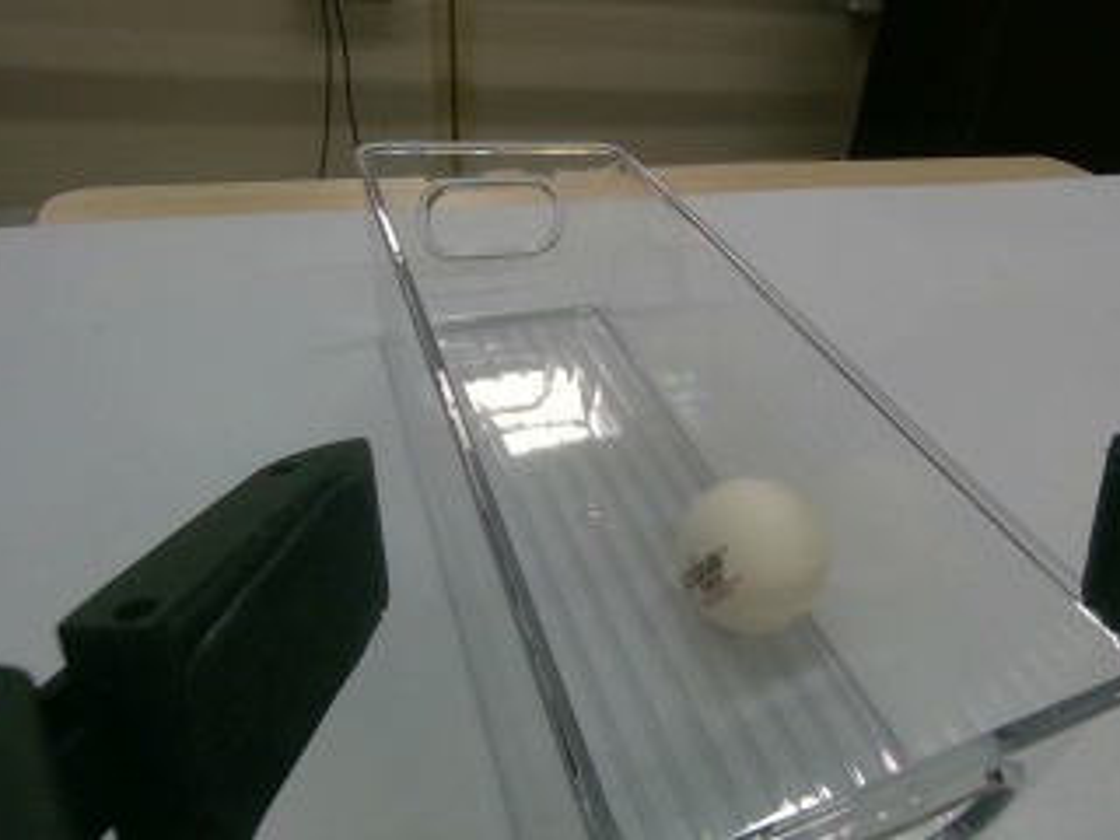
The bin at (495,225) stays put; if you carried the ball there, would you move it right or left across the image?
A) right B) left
B
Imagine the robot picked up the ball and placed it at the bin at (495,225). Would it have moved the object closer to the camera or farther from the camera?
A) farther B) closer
A
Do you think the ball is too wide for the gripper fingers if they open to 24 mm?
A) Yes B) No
A
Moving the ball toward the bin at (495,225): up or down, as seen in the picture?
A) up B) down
A
